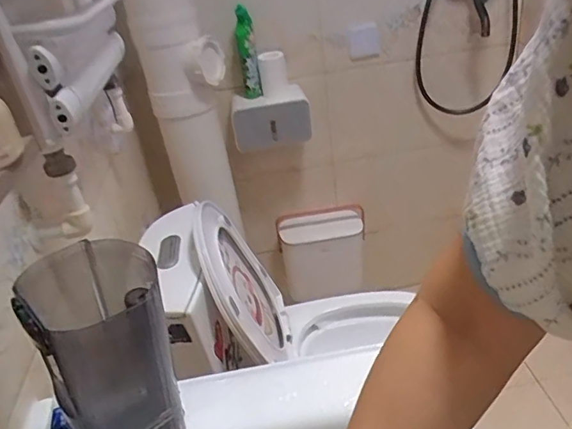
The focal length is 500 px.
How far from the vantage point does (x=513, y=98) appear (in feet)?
0.98

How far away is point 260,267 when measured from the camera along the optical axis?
1.26 metres

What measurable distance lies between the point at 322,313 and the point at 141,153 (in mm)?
631

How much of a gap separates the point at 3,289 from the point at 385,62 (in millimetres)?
1201

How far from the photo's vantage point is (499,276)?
0.28m

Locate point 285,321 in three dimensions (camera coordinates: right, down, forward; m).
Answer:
(-0.001, 0.272, 1.272)

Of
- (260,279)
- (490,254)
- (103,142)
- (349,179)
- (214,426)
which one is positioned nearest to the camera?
(490,254)

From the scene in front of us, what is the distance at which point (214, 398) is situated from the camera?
1.986 ft

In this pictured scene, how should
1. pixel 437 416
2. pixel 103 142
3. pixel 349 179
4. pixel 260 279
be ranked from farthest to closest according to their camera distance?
pixel 349 179, pixel 260 279, pixel 103 142, pixel 437 416

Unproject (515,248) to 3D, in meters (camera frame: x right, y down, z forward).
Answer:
(0.127, 0.019, 0.275)

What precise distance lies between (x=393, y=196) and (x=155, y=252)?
95.5 centimetres

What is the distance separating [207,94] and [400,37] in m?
0.56

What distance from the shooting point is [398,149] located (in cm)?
166.8

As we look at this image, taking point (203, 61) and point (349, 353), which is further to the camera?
point (203, 61)

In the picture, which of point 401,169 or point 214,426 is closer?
point 214,426

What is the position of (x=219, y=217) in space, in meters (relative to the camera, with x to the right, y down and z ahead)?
(-0.149, 0.007, 1.131)

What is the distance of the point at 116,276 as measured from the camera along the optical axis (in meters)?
0.55

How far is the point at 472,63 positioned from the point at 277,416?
4.117 ft

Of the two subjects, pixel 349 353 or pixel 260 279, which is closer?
pixel 349 353

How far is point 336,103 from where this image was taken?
1474mm

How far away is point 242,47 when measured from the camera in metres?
1.30

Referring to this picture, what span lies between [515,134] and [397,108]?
4.447ft

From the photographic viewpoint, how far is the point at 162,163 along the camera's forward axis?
1431 mm
